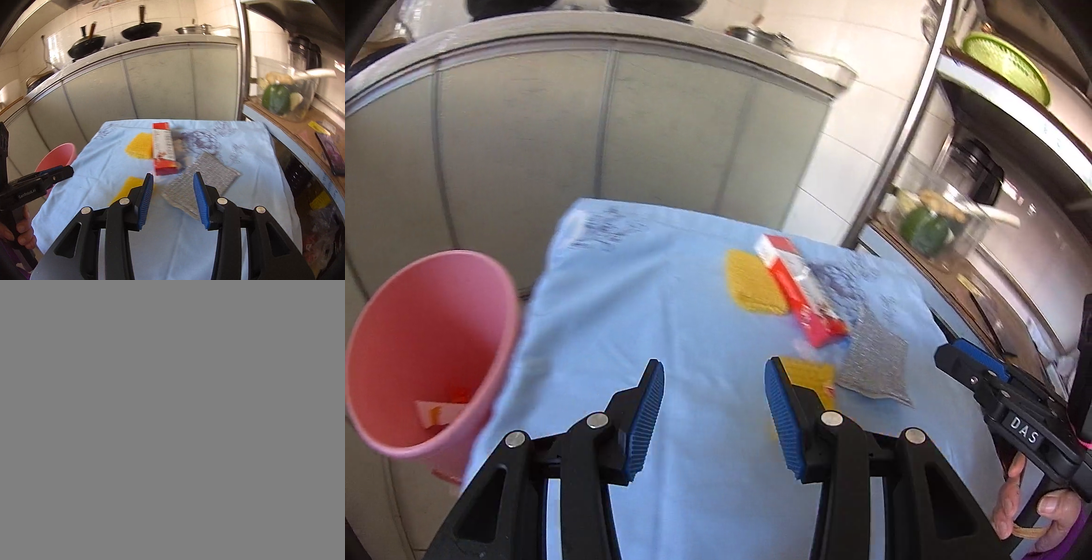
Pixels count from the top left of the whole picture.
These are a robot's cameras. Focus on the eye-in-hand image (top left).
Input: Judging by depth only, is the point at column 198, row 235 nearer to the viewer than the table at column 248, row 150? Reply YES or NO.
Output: YES
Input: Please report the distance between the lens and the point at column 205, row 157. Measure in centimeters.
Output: about 25.2 centimeters
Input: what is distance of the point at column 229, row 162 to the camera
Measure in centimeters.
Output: about 24.8 centimeters
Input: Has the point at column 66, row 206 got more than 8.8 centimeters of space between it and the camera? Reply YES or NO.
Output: YES
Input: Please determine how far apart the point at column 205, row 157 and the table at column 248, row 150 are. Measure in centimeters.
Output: about 10.0 centimeters
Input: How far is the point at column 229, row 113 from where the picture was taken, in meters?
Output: about 1.004 meters
